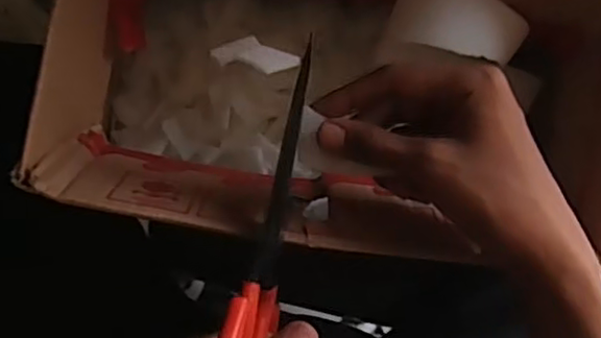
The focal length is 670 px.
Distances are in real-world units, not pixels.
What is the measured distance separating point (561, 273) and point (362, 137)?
11.0 cm

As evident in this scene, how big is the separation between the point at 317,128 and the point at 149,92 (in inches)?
8.08

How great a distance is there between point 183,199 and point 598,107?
0.246 meters

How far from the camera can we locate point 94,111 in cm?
39.8

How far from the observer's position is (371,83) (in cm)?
32.7

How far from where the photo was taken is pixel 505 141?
0.296 metres

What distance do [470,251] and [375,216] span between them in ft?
0.183

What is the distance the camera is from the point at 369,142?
31.9 cm

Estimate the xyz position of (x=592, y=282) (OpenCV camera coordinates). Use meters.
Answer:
(0.128, 0.050, 0.285)

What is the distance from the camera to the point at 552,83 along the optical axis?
43.6 centimetres

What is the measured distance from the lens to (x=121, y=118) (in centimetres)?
47.8

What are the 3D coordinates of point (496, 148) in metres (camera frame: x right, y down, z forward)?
(0.088, -0.009, 0.295)

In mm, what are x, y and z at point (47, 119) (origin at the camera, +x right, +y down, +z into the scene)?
(-125, -25, 343)

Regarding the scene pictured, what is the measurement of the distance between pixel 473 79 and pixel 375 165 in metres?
0.061

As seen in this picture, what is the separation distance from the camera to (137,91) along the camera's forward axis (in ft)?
1.620

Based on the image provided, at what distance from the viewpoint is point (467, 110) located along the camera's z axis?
0.304 metres

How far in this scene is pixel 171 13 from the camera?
0.482 meters
